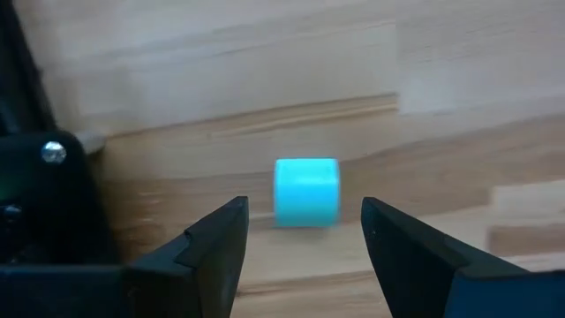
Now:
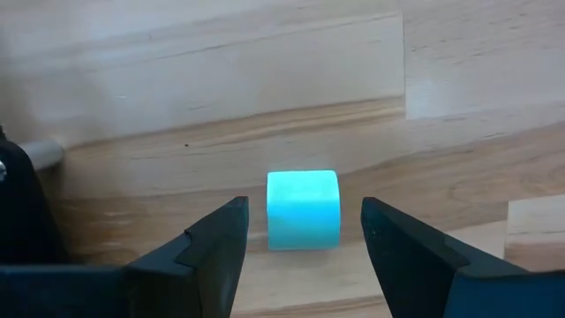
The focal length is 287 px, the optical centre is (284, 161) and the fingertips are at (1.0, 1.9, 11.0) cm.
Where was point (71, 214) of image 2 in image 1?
[113, 193]
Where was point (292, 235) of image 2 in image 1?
[296, 212]
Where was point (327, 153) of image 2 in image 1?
[329, 142]
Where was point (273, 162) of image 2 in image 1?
[283, 151]
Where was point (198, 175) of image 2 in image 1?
[218, 161]
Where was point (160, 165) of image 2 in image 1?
[186, 152]
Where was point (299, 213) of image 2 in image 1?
[303, 193]
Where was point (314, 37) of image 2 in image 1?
[320, 43]
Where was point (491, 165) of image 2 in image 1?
[478, 155]
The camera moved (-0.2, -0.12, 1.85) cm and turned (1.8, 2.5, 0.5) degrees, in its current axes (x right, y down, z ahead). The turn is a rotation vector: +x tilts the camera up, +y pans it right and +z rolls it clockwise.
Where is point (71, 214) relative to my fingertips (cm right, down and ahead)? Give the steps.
In image 1: (113, 193)
Lens distortion: small
Without the rotation = (113, 193) rotated by (-1.8, -2.5, -0.5) degrees = (95, 205)
Parallax in x = 95 - 71 = 24 px
Pixels from centre = 95 - 284 = -189 px
Depth = (focal length × move right - pixels from centre × move ahead) / parallax = (287 × (-0.2) - (-189) × 1.85) / 24 = (-57.4 - (-349.65)) / 24 = 292.25 / 24 = 12.2 cm
Right of the camera ≈ -9.2 cm
Down from the camera ≈ 2.3 cm
From the fingertips = (right, down, depth) - fingertips = (-9.2, 2.3, 12.2) - (1.0, 1.9, 11.0) = (-10.2, 0.4, 1.2) cm
Between the fingers? no
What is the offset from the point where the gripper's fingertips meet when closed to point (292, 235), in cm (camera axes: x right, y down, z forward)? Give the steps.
In image 1: (296, 212)
Lens distortion: small
Without the rotation = (296, 212) rotated by (-1.8, -2.5, -0.5) degrees = (284, 221)
Parallax in y = 221 - 235 = -14 px
Pixels from centre = 221 - 161 = 60 px
Depth = (focal length × move down - pixels from centre × move ahead) / parallax = (287 × (-0.12) - 60 × 1.85) / (-14) = (-34.44 - 111) / (-14) = -145.44 / (-14) = 10.4 cm
Right of the camera = (x - centre x) × depth / focal length = (292 - 284) × 10.4 / 287 = 0.3 cm
Down from the camera = (y - centre y) × depth / focal length = (235 - 161) × 10.4 / 287 = 2.7 cm
From the fingertips = (right, down, depth) - fingertips = (0.3, 2.7, 10.4) - (1.0, 1.9, 11.0) = (-0.7, 0.8, -0.6) cm
Between the fingers? yes
